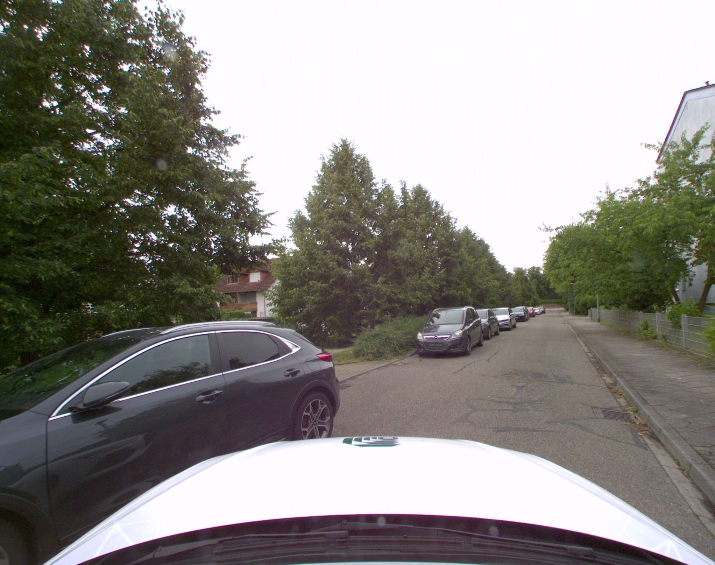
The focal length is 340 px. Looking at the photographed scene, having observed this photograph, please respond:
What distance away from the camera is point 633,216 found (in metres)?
13.6

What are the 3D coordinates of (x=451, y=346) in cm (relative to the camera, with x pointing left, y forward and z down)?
(-295, 1045, 200)

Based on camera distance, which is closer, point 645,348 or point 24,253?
point 24,253

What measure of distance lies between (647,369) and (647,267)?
9.35 metres

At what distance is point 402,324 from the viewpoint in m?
13.0

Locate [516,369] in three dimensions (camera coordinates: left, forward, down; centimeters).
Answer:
(-383, 795, 207)

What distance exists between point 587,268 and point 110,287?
1700 centimetres

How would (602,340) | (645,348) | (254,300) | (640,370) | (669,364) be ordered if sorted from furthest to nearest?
1. (254,300)
2. (602,340)
3. (645,348)
4. (669,364)
5. (640,370)

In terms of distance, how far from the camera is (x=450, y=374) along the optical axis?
7.60m

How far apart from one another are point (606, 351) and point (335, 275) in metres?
9.84

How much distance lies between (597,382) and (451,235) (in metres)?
18.2

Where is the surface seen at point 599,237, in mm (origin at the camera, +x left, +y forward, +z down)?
(-10482, 14591, -1912)

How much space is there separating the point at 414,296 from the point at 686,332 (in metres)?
9.61

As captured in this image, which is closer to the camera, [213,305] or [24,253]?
[24,253]

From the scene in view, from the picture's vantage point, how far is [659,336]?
10.9m

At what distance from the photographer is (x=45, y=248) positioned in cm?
557

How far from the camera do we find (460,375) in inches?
293

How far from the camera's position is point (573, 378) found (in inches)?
275

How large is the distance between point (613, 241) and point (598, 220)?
5.96 ft

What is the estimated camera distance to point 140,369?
12.0ft

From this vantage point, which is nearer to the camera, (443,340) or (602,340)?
(443,340)

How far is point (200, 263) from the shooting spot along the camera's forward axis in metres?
8.46

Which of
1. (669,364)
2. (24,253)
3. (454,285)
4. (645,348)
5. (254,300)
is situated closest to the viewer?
(24,253)
